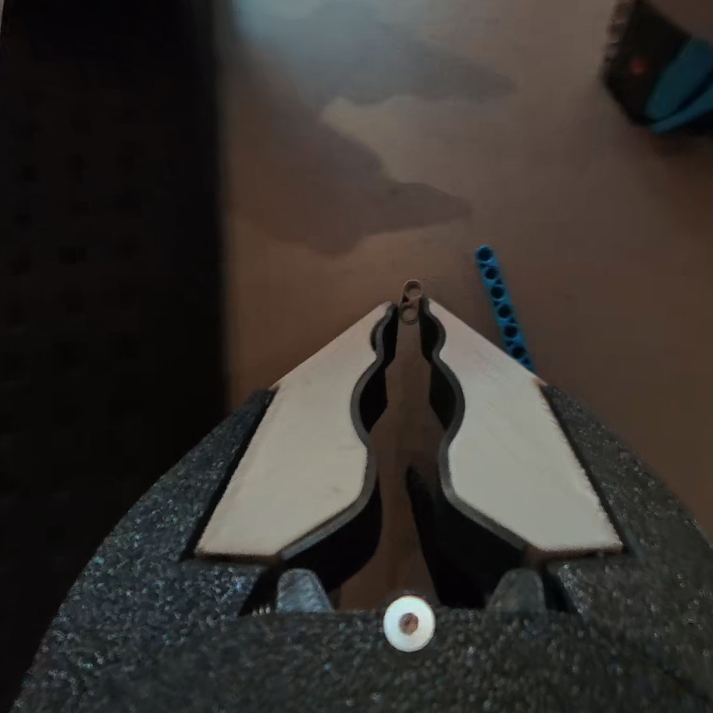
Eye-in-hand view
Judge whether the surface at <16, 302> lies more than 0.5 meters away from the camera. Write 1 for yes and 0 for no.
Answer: 0
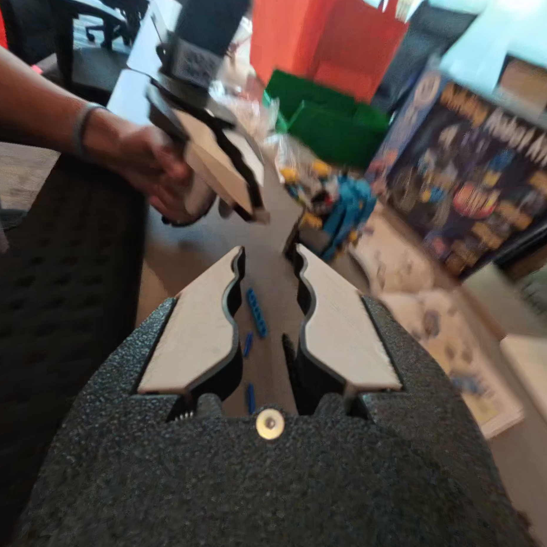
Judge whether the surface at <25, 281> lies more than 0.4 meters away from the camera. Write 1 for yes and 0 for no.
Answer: 0
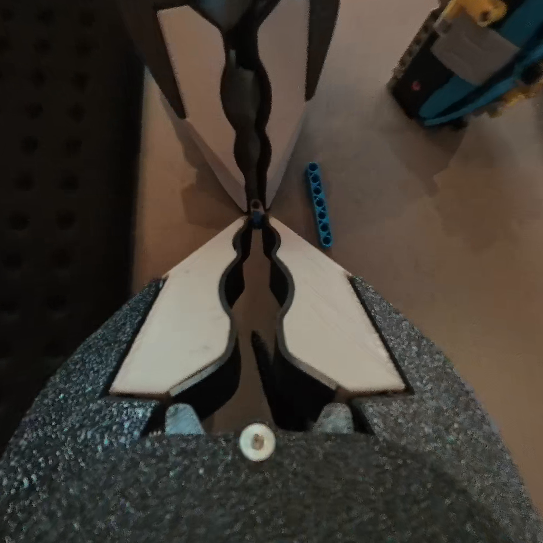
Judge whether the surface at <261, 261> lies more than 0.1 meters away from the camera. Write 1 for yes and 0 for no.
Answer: 1
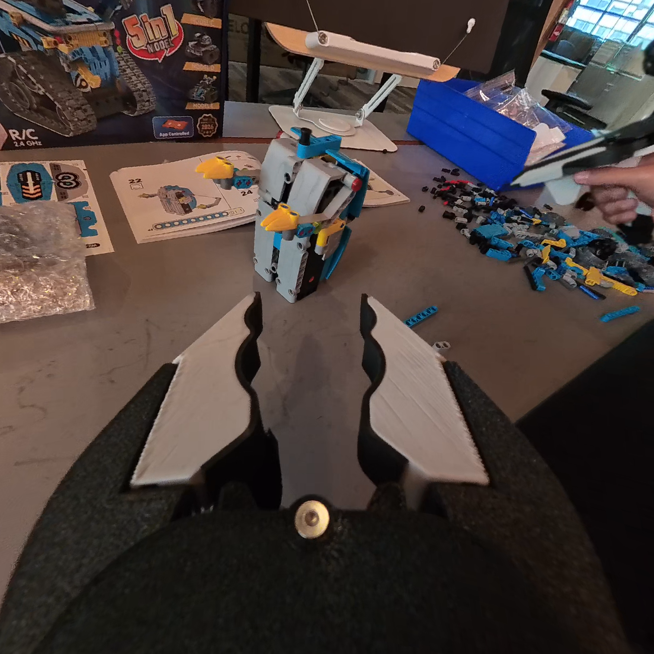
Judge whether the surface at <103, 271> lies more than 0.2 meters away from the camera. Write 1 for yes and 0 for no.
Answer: 1
